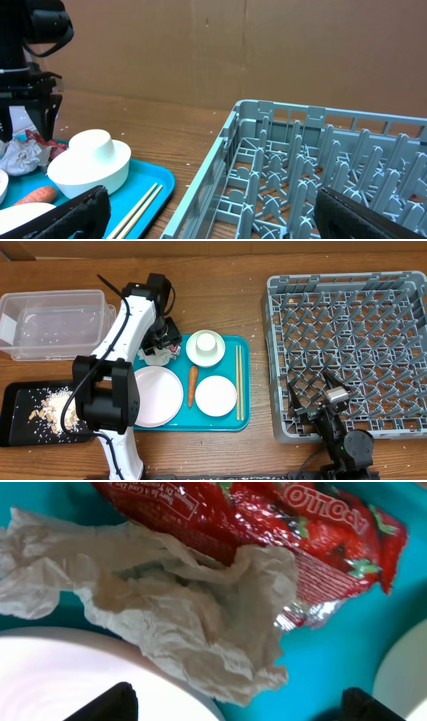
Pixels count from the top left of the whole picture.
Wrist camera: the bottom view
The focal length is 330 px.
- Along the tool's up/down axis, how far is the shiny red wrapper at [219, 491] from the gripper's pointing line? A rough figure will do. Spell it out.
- two inches up
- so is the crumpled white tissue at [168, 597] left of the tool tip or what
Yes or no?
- yes
